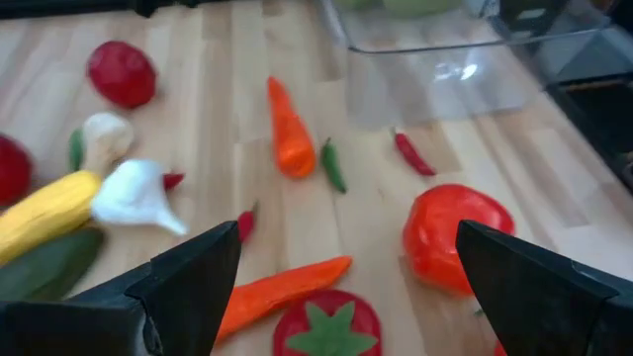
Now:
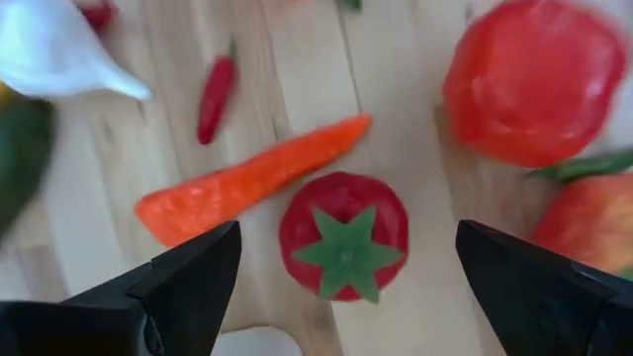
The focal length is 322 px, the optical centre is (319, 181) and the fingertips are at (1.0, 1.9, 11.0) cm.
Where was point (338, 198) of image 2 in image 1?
[326, 299]
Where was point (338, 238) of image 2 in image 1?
[325, 328]
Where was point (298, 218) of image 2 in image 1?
[292, 318]
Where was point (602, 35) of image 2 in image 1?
[496, 209]
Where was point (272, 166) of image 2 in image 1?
[273, 288]
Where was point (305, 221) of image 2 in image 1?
[297, 319]
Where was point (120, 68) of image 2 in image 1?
[172, 213]
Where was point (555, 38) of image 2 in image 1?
[467, 206]
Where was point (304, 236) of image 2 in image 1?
[296, 330]
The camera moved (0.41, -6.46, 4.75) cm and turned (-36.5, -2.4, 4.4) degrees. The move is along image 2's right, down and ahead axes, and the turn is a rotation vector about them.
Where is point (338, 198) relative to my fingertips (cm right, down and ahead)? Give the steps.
In image 1: (326, 299)
Lens distortion: small
Corrected for the turn = (326, 299) rotated by (36.5, 2.4, -4.4) degrees = (341, 85)
Shift in y = 85 - 198 = -113 px
Pixels from centre = 85 - 181 = -96 px
Depth = (focal length · move down - pixels from centre · move ahead) / shift = (322 · (-6.46) - (-96) · 4.75) / (-113) = (-2080.12 - (-456)) / (-113) = -1624.12 / (-113) = 14.4 cm
Right of the camera = (x - centre x) · depth / focal length = (338 - 319) · 14.4 / 322 = 0.8 cm
Down from the camera = (y - centre y) · depth / focal length = (198 - 181) · 14.4 / 322 = 0.8 cm
Offset = (right, down, depth) - fingertips = (0.8, 0.8, 14.4) - (1.0, 1.9, 11.0) = (-0.2, -1.1, 3.4) cm
Between the fingers? no
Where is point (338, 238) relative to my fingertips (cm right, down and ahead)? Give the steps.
In image 1: (325, 328)
Lens distortion: small
Corrected for the turn = (325, 328) rotated by (36.5, 2.4, -4.4) degrees = (341, 112)
Shift in y = 112 - 238 = -126 px
Pixels from centre = 112 - 181 = -69 px
Depth = (focal length · move down - pixels from centre · move ahead) / shift = (322 · (-6.46) - (-69) · 4.75) / (-126) = (-2080.12 - (-327.75)) / (-126) = -1752.37 / (-126) = 13.9 cm
Right of the camera = (x - centre x) · depth / focal length = (338 - 319) · 13.9 / 322 = 0.8 cm
Down from the camera = (y - centre y) · depth / focal length = (238 - 181) · 13.9 / 322 = 2.5 cm
Offset = (right, down, depth) - fingertips = (0.8, 2.5, 13.9) - (1.0, 1.9, 11.0) = (-0.2, 0.6, 2.9) cm
Between the fingers? no
